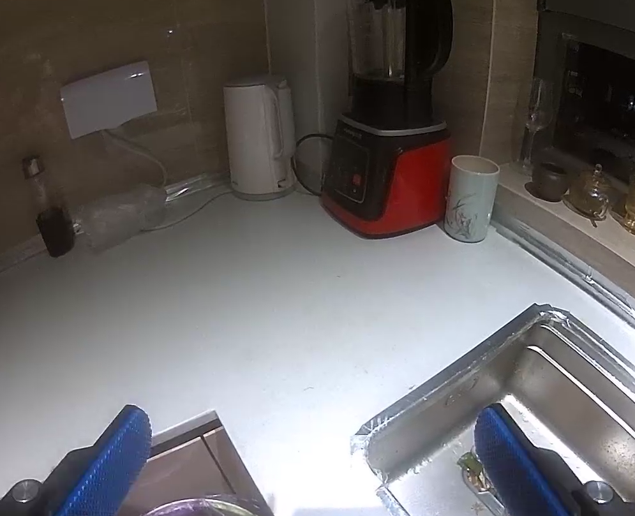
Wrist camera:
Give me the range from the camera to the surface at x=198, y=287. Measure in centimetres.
60.2 centimetres
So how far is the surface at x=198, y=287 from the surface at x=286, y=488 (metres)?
0.357 metres
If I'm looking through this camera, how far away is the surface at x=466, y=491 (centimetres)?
48.8 centimetres
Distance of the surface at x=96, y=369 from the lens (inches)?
18.2 inches
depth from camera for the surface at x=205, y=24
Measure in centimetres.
71.9 centimetres
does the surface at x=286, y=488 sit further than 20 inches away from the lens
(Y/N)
N
